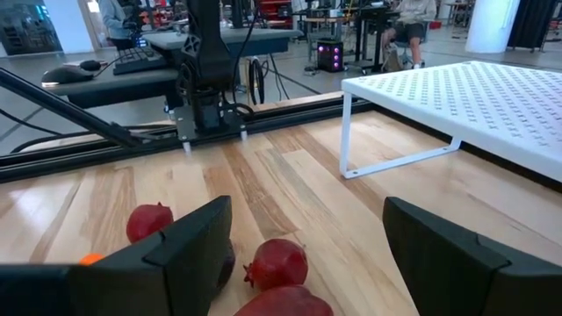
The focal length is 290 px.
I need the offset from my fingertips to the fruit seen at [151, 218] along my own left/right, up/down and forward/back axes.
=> 14.3 cm left / 10.2 cm down / 15.4 cm forward.
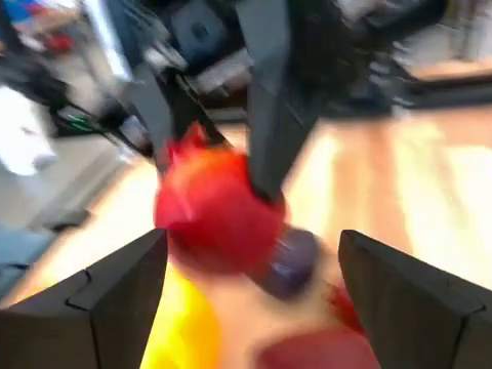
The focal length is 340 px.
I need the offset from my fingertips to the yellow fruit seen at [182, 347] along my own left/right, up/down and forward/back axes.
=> 3.5 cm left / 10.5 cm down / 5.7 cm forward.
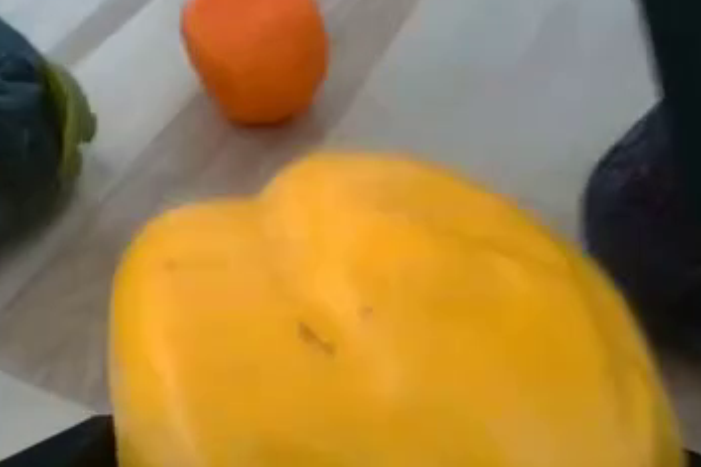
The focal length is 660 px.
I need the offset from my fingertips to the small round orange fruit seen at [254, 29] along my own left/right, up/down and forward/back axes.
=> 2.1 cm left / 7.0 cm up / 9.0 cm forward.
